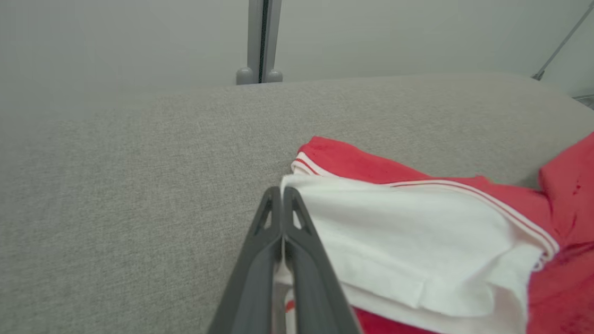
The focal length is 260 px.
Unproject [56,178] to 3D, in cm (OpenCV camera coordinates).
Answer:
(-16.8, 0.8, 17.1)

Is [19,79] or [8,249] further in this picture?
[19,79]

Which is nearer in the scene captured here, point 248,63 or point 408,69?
point 248,63

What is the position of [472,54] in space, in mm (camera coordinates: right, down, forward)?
(535, -343, 808)

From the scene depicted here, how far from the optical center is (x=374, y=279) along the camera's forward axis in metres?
0.124

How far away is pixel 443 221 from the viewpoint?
142 mm

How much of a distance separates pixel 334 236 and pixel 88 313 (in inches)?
5.00

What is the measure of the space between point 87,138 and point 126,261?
0.131 m

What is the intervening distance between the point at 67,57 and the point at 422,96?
612 millimetres

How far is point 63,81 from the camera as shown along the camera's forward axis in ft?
1.588

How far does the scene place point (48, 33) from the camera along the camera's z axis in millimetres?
422

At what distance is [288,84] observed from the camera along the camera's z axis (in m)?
0.326

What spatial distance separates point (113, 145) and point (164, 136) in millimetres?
39

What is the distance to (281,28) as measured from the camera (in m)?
0.562

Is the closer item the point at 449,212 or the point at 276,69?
the point at 449,212

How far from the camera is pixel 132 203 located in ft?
0.537

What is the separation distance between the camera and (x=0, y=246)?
0.132m

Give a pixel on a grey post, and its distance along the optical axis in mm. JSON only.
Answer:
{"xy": [256, 26], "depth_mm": 553}
